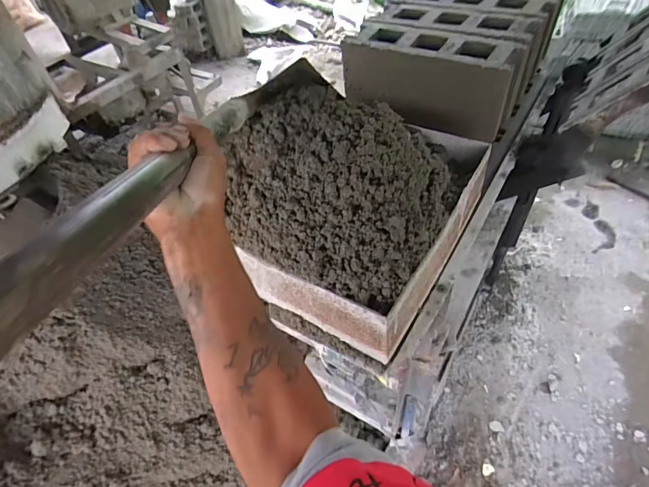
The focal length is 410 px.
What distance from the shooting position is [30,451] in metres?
1.105

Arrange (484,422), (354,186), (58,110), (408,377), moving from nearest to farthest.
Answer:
(354,186) < (408,377) < (484,422) < (58,110)

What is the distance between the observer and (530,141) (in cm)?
93.2

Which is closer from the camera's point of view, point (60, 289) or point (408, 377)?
point (60, 289)

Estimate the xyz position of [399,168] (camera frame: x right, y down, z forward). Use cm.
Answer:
(11.6, -11.7, 63.3)

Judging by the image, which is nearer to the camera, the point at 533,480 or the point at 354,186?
the point at 354,186

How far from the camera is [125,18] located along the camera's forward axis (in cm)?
221.1

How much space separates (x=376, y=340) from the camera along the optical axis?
0.624 metres

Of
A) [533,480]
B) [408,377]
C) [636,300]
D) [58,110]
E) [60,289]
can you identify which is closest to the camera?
[60,289]

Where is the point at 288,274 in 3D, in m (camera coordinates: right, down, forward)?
(-0.057, 0.049, 0.637)

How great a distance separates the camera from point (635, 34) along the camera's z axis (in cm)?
95.5

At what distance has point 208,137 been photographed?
379 millimetres

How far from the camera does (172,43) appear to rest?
2.258 metres

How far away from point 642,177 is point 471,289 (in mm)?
1579

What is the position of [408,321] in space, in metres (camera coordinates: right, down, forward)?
(0.143, 0.132, 0.693)

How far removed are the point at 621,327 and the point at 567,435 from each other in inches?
18.73

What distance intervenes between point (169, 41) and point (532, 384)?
239.3 cm

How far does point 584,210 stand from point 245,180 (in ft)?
5.906

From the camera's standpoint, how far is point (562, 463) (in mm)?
1254

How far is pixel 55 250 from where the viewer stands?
20.8 cm

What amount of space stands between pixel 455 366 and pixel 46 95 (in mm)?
1992

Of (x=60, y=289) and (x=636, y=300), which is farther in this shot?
(x=636, y=300)

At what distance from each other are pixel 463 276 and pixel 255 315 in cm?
82.3
